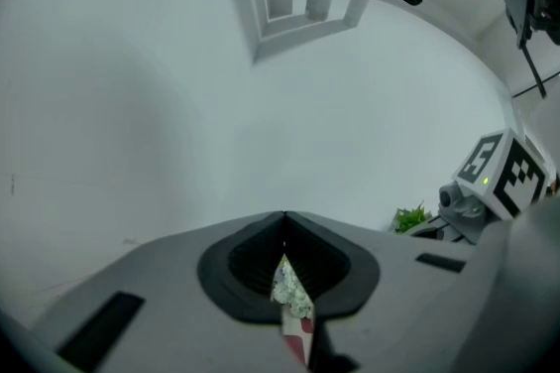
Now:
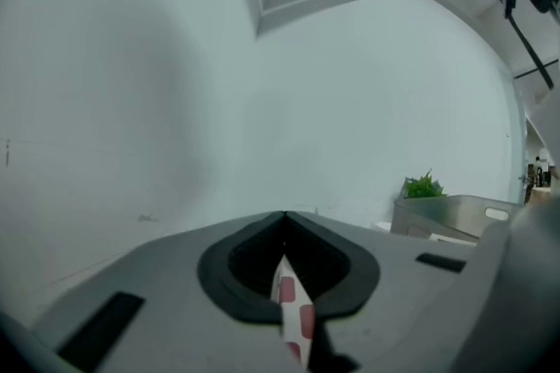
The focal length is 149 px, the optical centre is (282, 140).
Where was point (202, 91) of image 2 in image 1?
[192, 123]
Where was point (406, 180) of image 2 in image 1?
[398, 211]
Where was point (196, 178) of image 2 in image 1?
[183, 205]
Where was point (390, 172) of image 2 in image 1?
[381, 203]
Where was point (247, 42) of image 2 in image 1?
[242, 70]
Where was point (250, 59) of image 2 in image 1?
[246, 85]
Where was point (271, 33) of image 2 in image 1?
[268, 60]
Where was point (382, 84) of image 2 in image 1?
[376, 114]
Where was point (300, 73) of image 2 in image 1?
[294, 102]
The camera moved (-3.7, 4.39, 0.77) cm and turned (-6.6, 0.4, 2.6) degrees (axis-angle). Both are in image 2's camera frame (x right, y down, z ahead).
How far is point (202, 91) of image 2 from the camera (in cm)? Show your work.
In image 1: (192, 123)
Lens distortion: too large to triangulate
Depth ~ 30.7 cm
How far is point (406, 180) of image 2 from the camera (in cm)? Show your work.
In image 1: (398, 211)
Lens distortion: too large to triangulate
Depth ~ 51.8 cm
